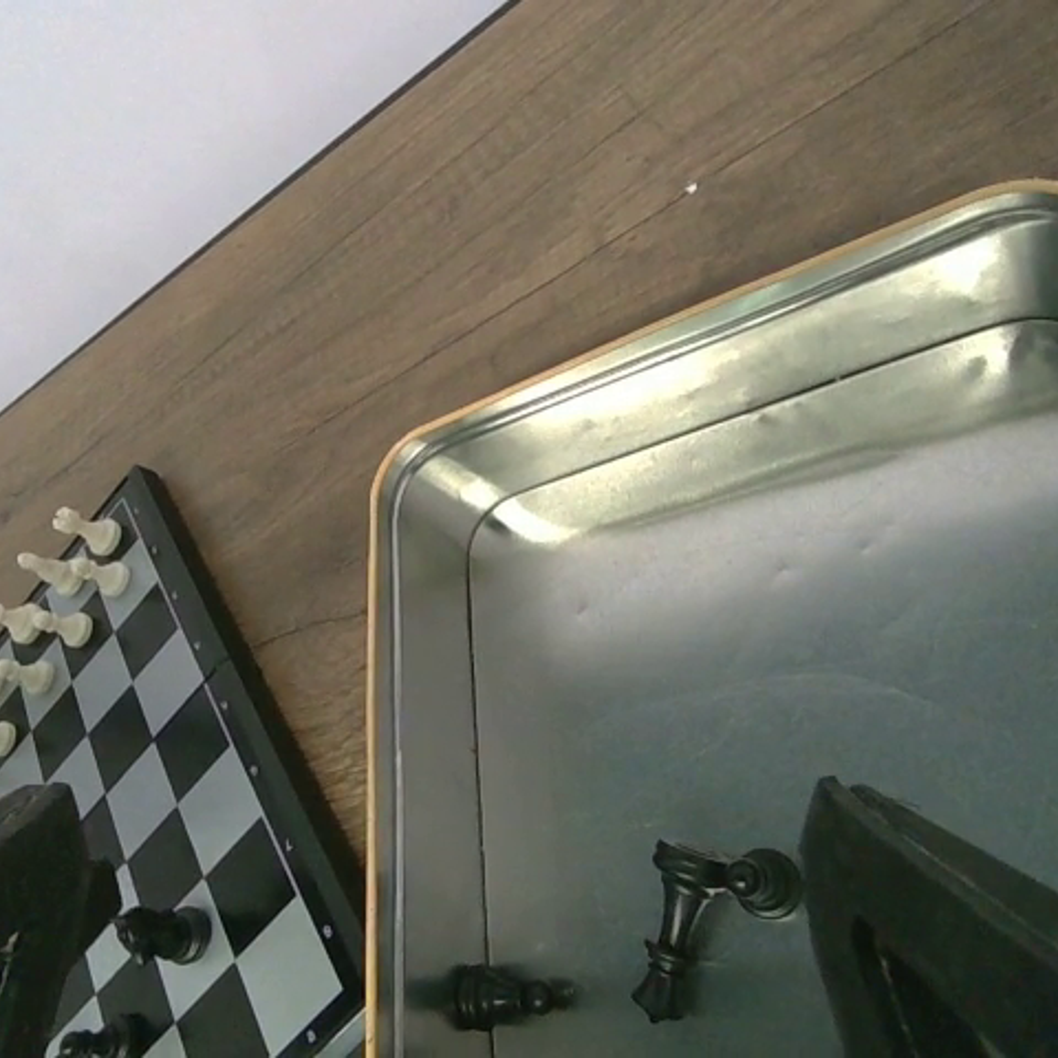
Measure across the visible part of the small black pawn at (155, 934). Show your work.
Physical span ≈ 2.9 cm
Edge pixels: (117, 934), (210, 934)
Span in the image = 210 - 117 = 93 px
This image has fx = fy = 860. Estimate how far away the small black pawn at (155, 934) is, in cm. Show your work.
Depth = focal length · physical span / span in the image = 860 · 2.9 / 93 = 26.8 cm
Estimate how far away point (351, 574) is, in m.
0.33
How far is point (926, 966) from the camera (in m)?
0.07
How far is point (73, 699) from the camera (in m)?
0.38
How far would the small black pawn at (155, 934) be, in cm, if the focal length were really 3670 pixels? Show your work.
Depth = focal length · physical span / span in the image = 3670 · 2.9 / 93 = 114.4 cm
